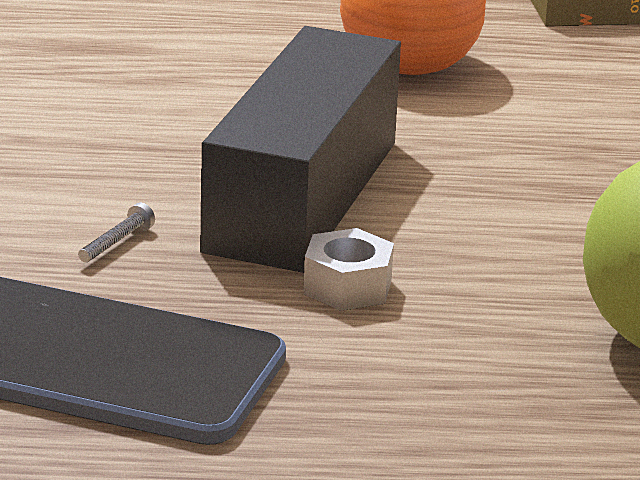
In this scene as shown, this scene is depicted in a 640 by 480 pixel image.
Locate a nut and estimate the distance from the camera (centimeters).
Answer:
(348,269), 87.3 centimeters

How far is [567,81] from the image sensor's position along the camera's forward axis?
1.08 metres

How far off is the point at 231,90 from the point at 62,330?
24.1cm

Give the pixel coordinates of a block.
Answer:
(298,147)

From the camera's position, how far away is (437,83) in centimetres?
106.9

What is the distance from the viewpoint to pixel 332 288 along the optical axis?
87.7cm

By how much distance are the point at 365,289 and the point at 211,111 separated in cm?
18.5

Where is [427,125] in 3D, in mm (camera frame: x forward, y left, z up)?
(1029, -48, 51)

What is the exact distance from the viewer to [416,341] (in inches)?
33.90

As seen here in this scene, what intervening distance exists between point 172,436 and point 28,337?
0.252 feet

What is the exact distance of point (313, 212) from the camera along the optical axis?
90.0 centimetres

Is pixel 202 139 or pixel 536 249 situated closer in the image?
pixel 536 249

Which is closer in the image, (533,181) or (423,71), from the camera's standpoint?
(533,181)

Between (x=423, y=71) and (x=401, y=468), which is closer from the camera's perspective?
(x=401, y=468)

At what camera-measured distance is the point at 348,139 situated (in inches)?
36.69

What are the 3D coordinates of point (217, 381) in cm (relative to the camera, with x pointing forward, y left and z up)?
(81.5, 3.6, -5.0)

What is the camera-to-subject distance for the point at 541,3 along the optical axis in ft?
3.74

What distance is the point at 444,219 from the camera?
0.95 metres

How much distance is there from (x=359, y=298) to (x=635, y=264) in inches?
4.53
